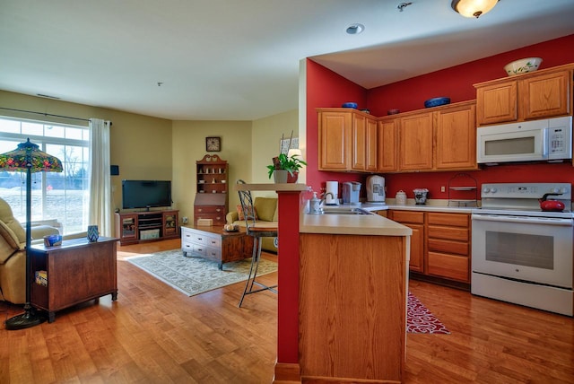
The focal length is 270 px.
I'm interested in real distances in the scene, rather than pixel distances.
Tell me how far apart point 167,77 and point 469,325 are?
4.65 metres

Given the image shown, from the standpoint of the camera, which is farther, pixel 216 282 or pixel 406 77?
pixel 406 77

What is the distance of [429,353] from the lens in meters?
1.88

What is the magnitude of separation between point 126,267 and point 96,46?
114 inches

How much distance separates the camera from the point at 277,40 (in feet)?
9.55

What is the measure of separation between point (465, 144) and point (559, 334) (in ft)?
6.67

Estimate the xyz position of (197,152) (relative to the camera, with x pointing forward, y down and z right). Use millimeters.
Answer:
(6539, -969, -2167)

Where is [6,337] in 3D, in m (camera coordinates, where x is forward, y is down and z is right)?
(2.08, 1.13, -2.16)

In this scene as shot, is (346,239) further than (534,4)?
No

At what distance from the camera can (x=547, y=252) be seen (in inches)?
98.5

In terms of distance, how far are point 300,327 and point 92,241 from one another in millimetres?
2229

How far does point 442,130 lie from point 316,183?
1.73m

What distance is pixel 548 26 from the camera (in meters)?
2.68

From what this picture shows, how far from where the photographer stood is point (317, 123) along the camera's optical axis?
3.46 metres

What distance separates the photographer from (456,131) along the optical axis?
3314mm

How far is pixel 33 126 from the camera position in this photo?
4.68m

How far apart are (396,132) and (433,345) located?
276cm

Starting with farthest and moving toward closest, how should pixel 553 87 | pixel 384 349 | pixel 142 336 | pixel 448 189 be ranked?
1. pixel 448 189
2. pixel 553 87
3. pixel 142 336
4. pixel 384 349

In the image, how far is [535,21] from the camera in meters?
2.60

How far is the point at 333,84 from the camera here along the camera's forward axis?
377 cm

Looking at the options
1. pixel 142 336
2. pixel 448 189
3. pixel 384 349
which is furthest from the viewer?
pixel 448 189

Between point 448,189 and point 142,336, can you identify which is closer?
point 142,336

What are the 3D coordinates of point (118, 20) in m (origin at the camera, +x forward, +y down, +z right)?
(2.56, -1.63, -1.60)
